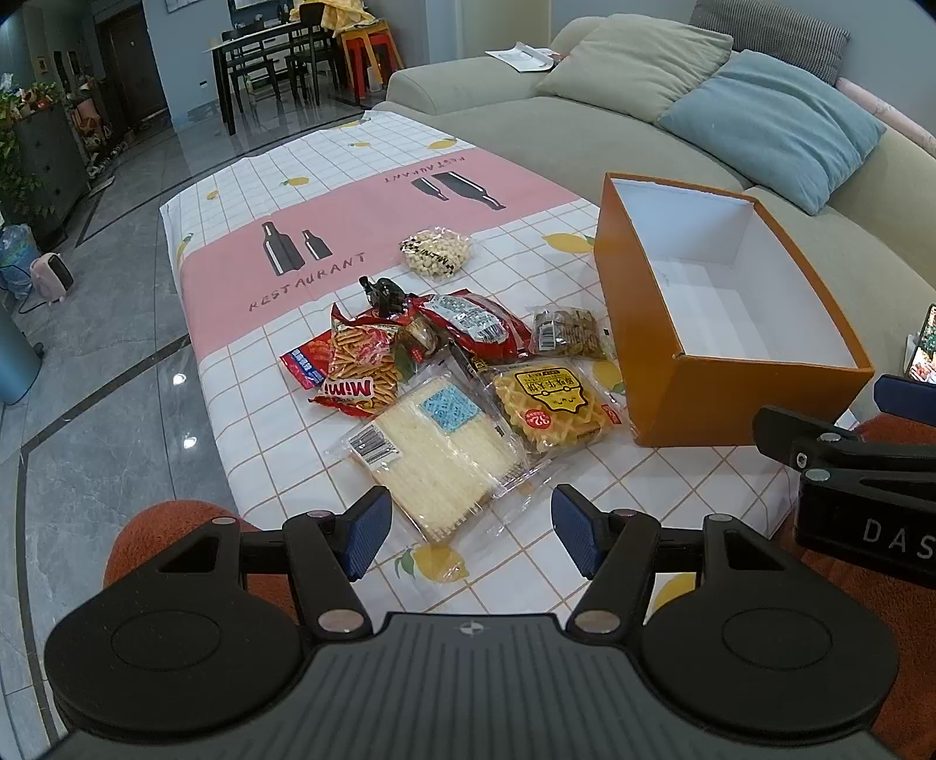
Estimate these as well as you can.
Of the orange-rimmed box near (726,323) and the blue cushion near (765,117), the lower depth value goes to the orange-rimmed box.
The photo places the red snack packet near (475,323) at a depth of 38.0 cm.
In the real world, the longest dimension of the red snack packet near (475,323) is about 10.9 cm.
